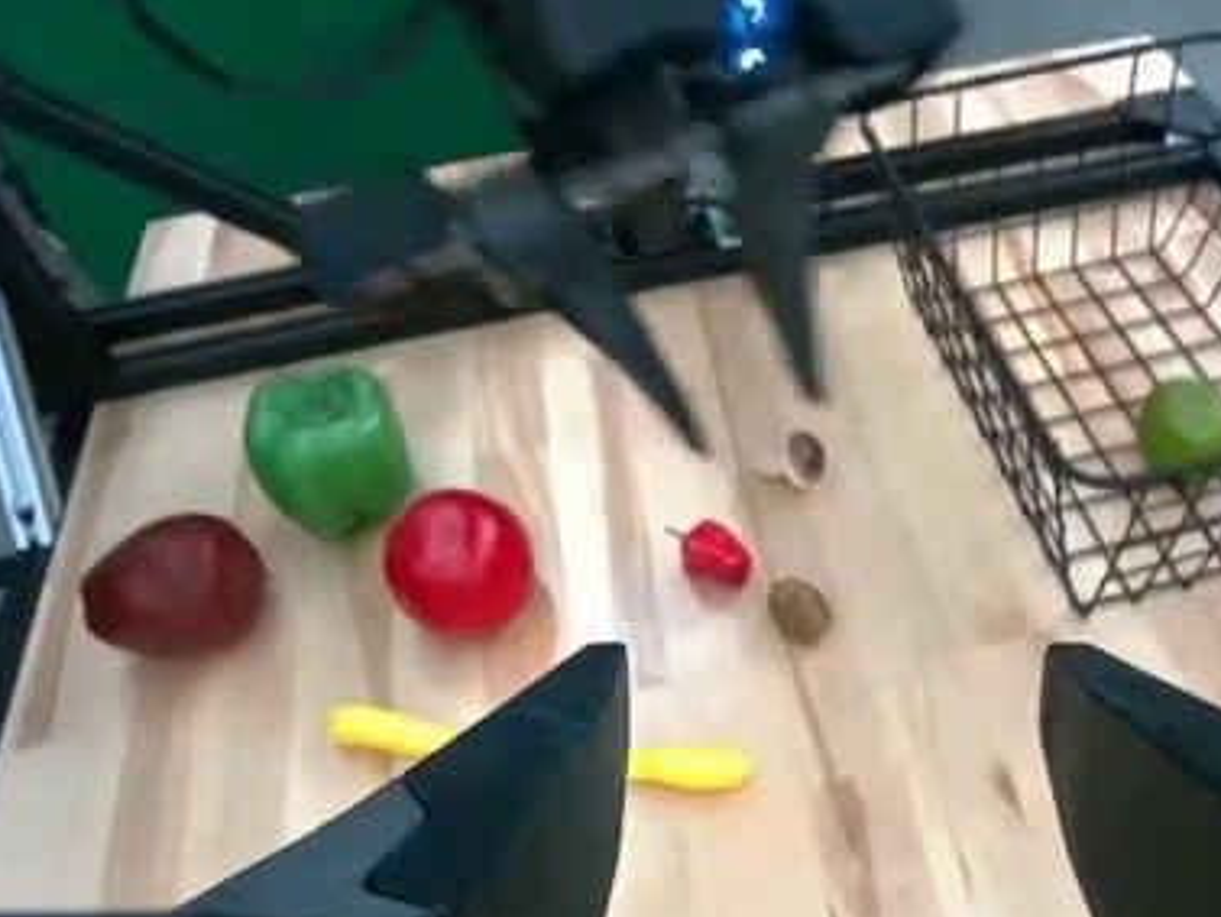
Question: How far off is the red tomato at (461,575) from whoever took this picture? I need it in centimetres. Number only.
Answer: 47.5

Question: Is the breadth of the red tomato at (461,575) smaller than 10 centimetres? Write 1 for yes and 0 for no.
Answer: 1

